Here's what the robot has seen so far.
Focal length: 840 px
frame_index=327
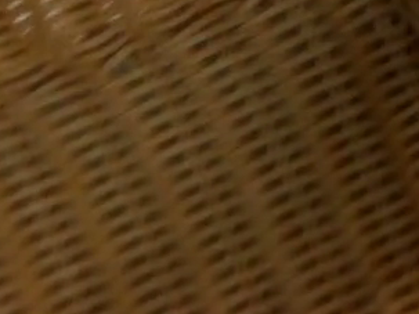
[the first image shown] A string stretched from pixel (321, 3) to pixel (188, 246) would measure 86 millimeters.
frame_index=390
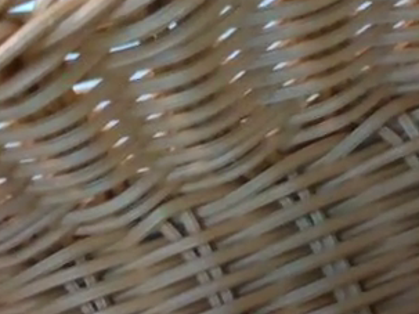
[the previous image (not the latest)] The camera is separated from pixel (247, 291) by 246 millimeters.
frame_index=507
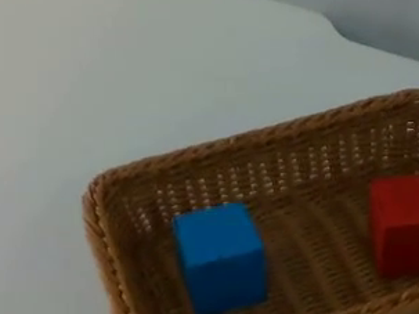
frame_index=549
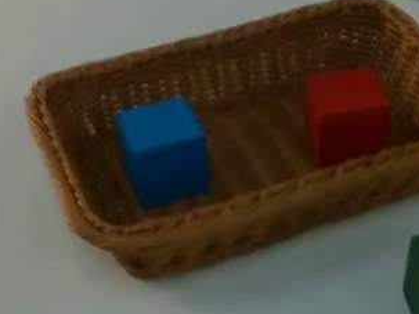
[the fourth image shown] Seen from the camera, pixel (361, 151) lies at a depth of 591 millimeters.
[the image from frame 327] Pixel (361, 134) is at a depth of 258 millimeters.
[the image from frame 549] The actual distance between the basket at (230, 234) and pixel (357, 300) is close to 90 millimeters.
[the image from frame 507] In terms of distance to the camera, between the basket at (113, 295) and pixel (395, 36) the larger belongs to pixel (395, 36).
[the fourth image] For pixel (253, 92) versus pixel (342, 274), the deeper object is pixel (253, 92).
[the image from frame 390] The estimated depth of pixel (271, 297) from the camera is 164 millimeters.
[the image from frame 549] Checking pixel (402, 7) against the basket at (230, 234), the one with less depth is the basket at (230, 234).
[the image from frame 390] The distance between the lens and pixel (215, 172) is 166 millimeters.
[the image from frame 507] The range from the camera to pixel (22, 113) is 766 millimeters.
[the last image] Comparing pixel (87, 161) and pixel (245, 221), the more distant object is pixel (87, 161).
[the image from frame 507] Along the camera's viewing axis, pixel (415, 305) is 476 millimeters out.
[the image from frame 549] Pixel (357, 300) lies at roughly 517 millimeters from the camera.
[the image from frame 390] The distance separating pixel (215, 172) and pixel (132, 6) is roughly 49 millimeters.
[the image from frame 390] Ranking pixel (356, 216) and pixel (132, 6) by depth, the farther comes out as pixel (356, 216).
